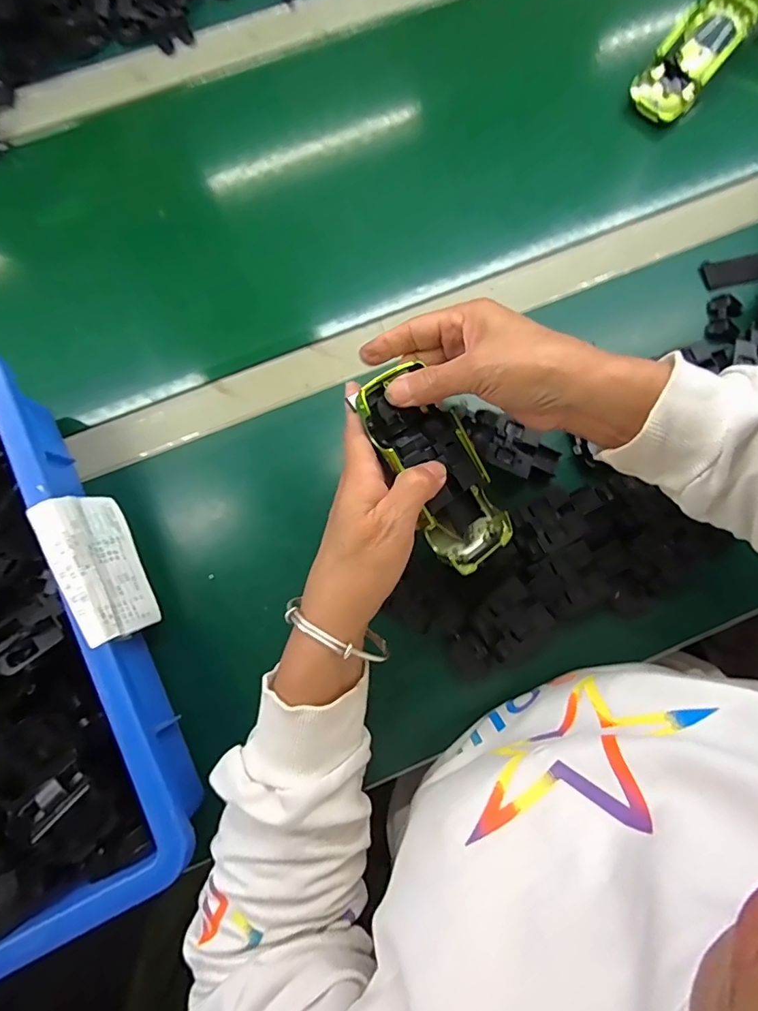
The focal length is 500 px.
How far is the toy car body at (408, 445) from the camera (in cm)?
31.4
